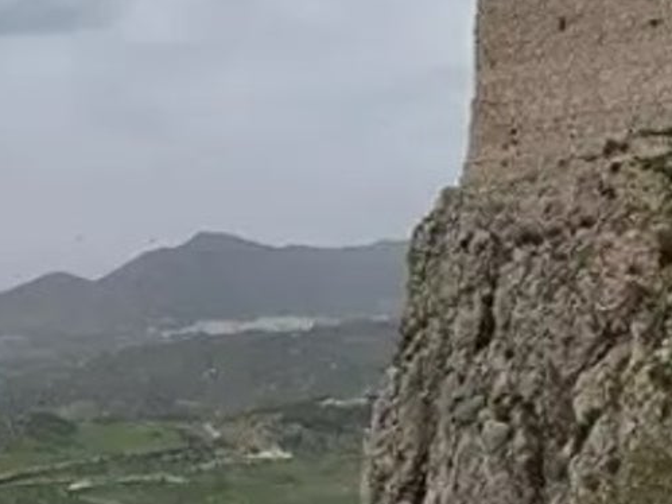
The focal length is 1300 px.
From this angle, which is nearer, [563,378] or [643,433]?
[643,433]

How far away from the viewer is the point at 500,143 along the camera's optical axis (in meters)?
19.3

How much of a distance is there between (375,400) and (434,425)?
2.33 meters

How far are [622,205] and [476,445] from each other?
381 cm

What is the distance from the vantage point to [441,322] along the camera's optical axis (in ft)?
66.8

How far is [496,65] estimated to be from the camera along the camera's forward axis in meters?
19.4

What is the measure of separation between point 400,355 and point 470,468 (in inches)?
153

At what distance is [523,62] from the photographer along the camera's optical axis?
19.2m

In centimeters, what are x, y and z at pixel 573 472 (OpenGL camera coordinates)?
(276, -257, -1551)

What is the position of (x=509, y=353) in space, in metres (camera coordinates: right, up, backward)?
(2.40, -1.41, -18.34)

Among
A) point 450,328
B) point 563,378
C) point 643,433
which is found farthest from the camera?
point 450,328

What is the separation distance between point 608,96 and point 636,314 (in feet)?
12.0

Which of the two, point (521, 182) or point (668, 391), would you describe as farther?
point (521, 182)

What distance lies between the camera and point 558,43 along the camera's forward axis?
1888 cm

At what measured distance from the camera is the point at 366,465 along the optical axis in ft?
71.3

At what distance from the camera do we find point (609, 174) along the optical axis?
59.2ft

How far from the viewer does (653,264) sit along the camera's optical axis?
16.4 metres

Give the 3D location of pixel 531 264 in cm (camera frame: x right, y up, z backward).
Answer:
(269, -18, -1830)

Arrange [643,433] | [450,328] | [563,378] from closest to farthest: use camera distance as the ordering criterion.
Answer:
[643,433] < [563,378] < [450,328]

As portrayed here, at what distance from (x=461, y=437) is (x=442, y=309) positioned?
2432mm

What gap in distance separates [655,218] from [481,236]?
3.11 m

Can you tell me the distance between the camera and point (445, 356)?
66.1 ft

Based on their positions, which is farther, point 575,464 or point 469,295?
point 469,295
